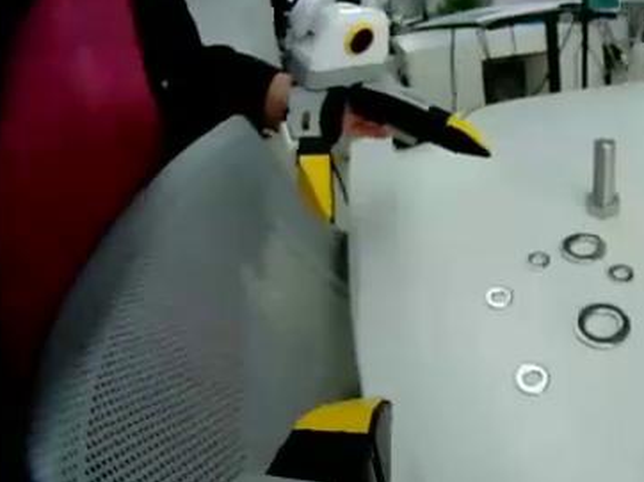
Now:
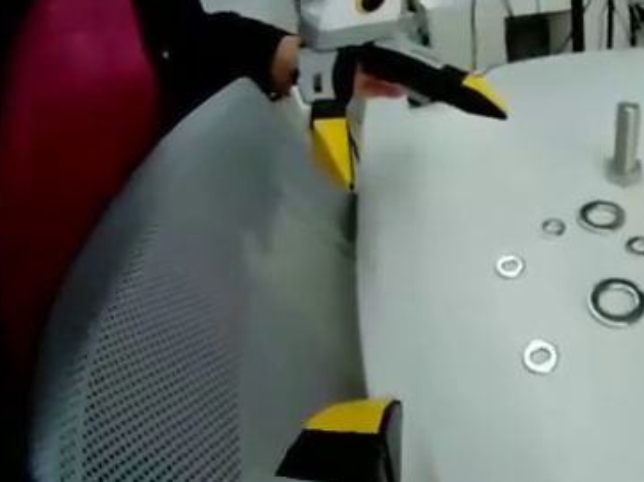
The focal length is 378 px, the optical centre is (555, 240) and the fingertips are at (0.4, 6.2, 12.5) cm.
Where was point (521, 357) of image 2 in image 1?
[513, 380]
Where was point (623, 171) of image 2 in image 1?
[602, 204]
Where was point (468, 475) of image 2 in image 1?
out of view
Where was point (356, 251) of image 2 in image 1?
[349, 286]
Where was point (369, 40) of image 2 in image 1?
[357, 81]
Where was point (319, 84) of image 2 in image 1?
[307, 122]
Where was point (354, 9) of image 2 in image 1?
[344, 51]
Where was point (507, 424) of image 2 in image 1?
[502, 443]
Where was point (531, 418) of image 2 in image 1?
[524, 437]
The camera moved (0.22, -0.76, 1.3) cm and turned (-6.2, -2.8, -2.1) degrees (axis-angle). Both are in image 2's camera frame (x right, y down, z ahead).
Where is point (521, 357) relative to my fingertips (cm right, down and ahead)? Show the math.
Match in image 1: (513, 380)
Lens distortion: too large to triangulate
Estimated depth ≈ 19.8 cm
Right of the camera ≈ -1.9 cm
Down from the camera ≈ 6.4 cm
From the fingertips = (right, down, depth) - fingertips = (-1.9, 6.4, 19.8) - (0.4, 6.2, 12.5) = (-2.3, 0.2, 7.3) cm
Would closing now pinch that exact spot? no
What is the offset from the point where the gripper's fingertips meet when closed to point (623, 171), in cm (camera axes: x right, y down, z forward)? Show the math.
Match in image 1: (602, 204)
Lens distortion: small
Without the rotation = (602, 204) rotated by (6.2, 2.8, 2.1) degrees = (624, 164)
Shift in y = 164 - 171 = -7 px, too small to triangulate
Estimated depth ≈ 30.8 cm
Right of the camera ≈ 5.7 cm
Down from the camera ≈ -5.7 cm
From the fingertips = (right, down, depth) - fingertips = (5.7, -5.7, 30.8) - (0.4, 6.2, 12.5) = (5.3, -11.9, 18.3) cm
Would closing now pinch that exact spot? no
